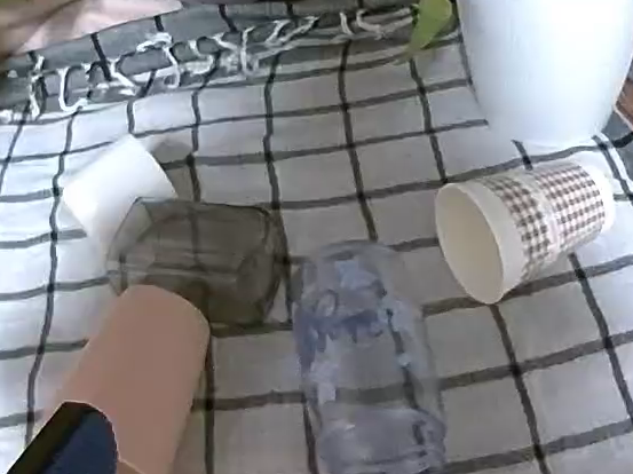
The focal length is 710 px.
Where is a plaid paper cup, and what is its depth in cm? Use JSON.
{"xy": [524, 220], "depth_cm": 38.9}
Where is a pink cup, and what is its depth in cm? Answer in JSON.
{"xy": [147, 380], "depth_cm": 33.6}
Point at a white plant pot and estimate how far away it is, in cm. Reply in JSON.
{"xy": [552, 49], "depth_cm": 44.4}
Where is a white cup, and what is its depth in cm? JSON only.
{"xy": [118, 186], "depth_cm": 44.0}
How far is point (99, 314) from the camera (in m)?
0.437
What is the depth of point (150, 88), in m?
0.598
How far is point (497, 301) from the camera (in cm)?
42.3
